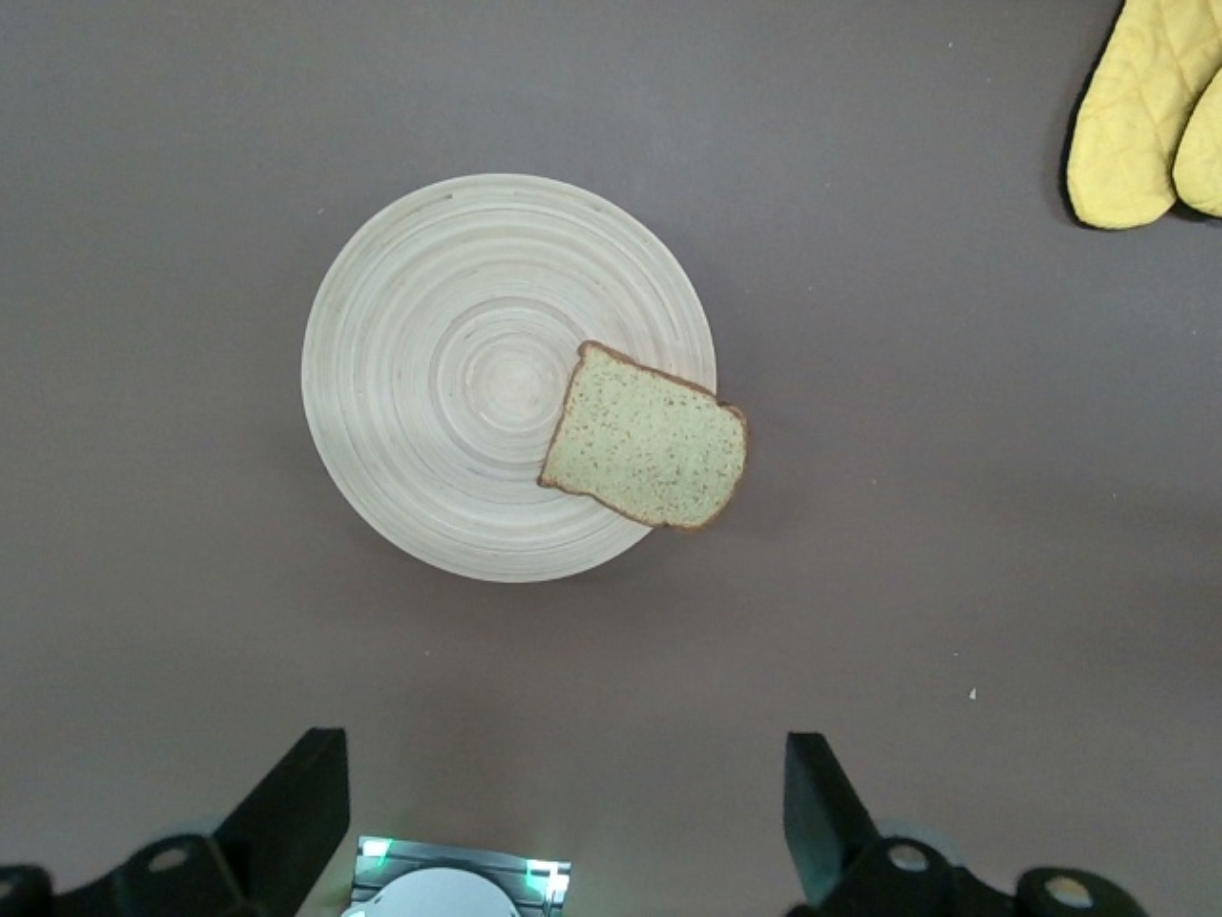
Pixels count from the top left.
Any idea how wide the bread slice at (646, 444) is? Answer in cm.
around 13.7 centimetres
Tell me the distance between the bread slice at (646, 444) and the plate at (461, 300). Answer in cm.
around 17.2 centimetres
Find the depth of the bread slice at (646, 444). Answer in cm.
around 54.1 centimetres
